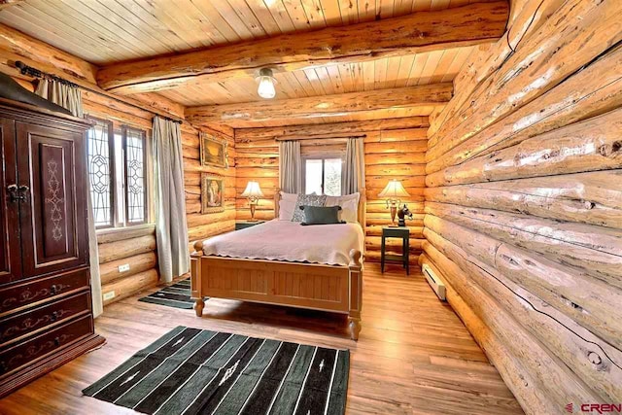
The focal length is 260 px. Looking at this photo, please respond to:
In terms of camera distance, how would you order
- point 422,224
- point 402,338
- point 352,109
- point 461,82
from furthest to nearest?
point 422,224
point 352,109
point 461,82
point 402,338

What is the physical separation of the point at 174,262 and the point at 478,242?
3.64m

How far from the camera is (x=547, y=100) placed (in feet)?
4.29

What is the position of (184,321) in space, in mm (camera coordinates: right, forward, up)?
(-1230, 2482, -1103)

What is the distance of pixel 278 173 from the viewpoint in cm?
503

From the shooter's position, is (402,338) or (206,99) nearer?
(402,338)

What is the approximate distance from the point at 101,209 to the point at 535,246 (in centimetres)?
388

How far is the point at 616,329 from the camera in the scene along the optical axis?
2.94 feet

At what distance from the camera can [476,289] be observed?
2.12 meters

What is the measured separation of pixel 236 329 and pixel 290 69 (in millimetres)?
2419

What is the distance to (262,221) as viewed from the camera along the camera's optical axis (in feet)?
16.5

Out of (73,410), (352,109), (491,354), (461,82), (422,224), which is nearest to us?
(73,410)

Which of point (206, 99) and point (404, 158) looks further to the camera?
point (404, 158)

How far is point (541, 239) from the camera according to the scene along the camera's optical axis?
1.30 metres

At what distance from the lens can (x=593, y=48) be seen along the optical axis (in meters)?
1.05

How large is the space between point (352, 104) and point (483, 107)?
5.51 ft

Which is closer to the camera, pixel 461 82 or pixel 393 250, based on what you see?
pixel 461 82

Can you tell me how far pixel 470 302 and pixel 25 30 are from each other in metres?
4.32

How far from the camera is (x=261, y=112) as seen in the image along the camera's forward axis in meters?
3.80

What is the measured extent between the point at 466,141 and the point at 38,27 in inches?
148

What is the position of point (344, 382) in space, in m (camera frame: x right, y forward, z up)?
(0.22, 1.67, -1.14)

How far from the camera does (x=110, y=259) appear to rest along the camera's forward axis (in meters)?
2.87

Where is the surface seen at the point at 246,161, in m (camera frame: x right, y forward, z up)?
(-1.32, 5.21, 0.93)
